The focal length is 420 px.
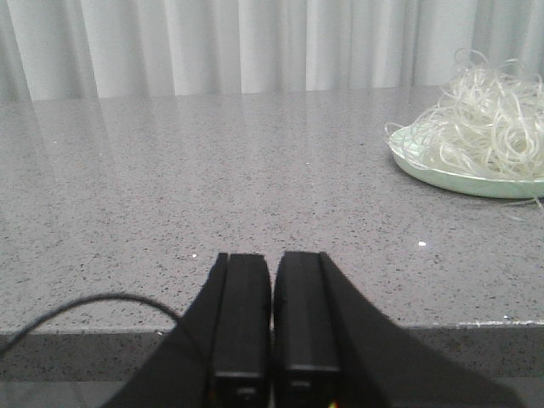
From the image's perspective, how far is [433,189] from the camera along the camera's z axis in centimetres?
38.7

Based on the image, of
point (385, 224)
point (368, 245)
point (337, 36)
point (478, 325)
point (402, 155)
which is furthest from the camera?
point (337, 36)

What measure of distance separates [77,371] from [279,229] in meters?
0.163

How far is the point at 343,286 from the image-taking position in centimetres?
9.5

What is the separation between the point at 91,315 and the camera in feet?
0.801

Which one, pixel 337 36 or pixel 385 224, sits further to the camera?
pixel 337 36

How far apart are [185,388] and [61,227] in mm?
331

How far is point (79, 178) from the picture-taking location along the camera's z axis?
1.491 feet

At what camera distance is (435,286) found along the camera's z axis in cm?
25.8

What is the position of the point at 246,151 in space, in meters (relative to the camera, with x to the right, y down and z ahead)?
(-0.032, -0.041, 0.509)

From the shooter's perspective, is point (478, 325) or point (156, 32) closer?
point (478, 325)

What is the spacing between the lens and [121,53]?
823mm

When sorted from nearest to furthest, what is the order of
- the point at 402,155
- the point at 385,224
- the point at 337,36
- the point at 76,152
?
the point at 385,224
the point at 402,155
the point at 76,152
the point at 337,36

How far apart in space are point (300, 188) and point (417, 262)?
0.147 m

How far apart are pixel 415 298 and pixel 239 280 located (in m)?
0.180

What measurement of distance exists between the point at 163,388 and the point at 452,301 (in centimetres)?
22.2

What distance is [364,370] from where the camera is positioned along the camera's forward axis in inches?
2.59

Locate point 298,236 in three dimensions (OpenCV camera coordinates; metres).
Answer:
(0.020, 0.039, 0.318)

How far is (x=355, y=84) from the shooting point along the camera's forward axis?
823mm

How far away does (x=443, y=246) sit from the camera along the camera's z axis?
300 mm

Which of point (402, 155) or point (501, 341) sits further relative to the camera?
point (402, 155)

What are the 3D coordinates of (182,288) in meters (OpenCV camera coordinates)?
(-0.058, 0.066, 0.266)

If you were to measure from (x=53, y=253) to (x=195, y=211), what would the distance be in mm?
113
